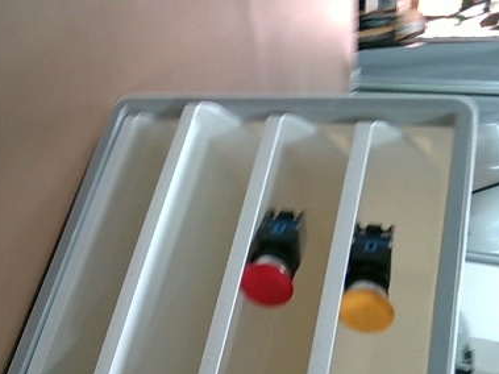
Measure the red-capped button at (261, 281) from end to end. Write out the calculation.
Physical span ≈ 3.5 cm
Edge pixels: (242, 277), (292, 289)
Apparent span = √((292 - 242)² + (289 - 277)²) = 51 px
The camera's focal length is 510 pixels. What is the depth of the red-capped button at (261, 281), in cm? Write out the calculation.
Distance from the camera = focal length · physical span / apparent span = 510 · 3.5 / 51 = 35.0 cm
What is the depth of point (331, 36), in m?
1.215
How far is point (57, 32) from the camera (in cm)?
38.2
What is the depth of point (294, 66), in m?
0.956
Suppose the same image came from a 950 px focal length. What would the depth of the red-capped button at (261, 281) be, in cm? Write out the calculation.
Distance from the camera = focal length · physical span / apparent span = 950 · 3.5 / 51 = 65.2 cm
